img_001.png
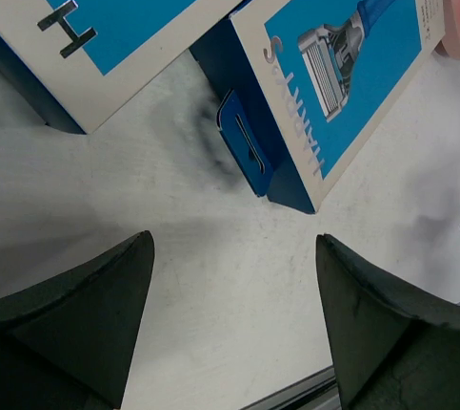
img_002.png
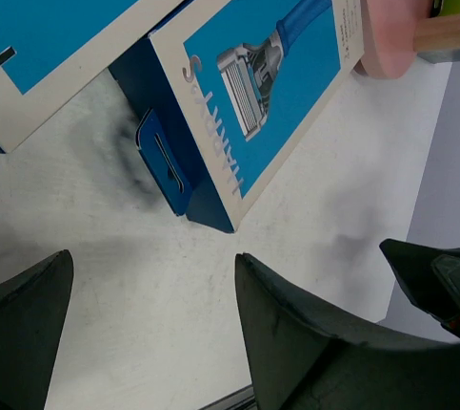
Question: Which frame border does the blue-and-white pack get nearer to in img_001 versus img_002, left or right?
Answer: Right

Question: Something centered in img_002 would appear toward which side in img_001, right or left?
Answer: Right

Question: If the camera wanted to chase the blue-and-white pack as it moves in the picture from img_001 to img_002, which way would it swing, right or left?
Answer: Left

